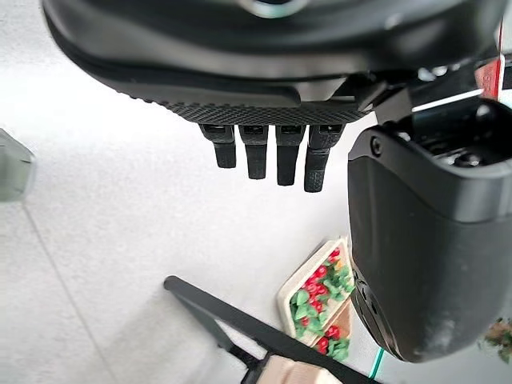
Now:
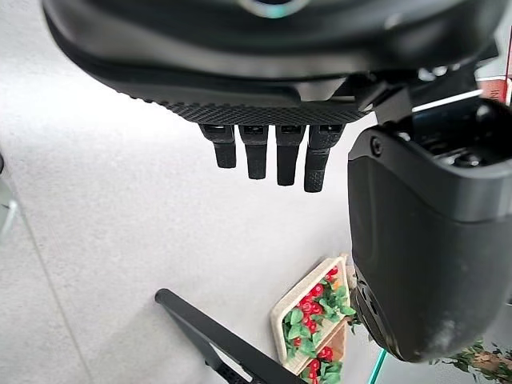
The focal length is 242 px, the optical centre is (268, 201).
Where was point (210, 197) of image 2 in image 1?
[209, 183]
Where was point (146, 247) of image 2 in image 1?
[151, 236]
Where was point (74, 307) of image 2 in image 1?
[85, 298]
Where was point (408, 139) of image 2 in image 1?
on the gripper
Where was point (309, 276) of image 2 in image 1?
[312, 258]
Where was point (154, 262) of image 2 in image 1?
[160, 250]
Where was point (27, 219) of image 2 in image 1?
[30, 213]
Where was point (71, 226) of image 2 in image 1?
[74, 218]
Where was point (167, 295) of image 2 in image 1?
[175, 282]
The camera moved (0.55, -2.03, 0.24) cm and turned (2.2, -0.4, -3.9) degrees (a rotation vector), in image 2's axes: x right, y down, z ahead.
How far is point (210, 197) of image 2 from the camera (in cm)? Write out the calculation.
Same point in image 1: (209, 183)
Lens distortion: small
Without the rotation = (209, 183) rotated by (-2.2, 0.4, 3.9) degrees = (212, 188)
Disparity in y = 188 - 197 = -9 px, too small to triangulate
Depth ≈ 59.2 cm
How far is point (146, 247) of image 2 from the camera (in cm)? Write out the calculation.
Same point in image 1: (151, 236)
Lens distortion: small
Without the rotation = (151, 236) rotated by (-2.2, 0.4, 3.9) degrees = (150, 237)
Disparity in y = 237 - 247 = -10 px
Pixels from centre = 237 - 201 = 36 px
Depth = (focal length * move down - pixels from centre * move ahead) / disparity = (242 * (-2.03) - 36 * 0.24) / (-10) = (-491.26 - 8.64) / (-10) = -499.9 / (-10) = 50.0 cm
